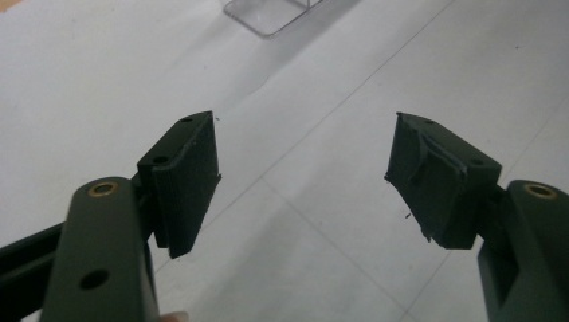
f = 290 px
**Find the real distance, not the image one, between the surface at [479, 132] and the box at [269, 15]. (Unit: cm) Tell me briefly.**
Roughly 16.7 cm in a straight line.

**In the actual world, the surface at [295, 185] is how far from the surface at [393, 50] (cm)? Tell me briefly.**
11.7 cm

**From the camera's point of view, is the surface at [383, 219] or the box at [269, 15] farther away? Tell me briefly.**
The box at [269, 15] is further.

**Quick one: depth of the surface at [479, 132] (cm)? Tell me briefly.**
The camera is 15.9 cm from the surface at [479, 132].

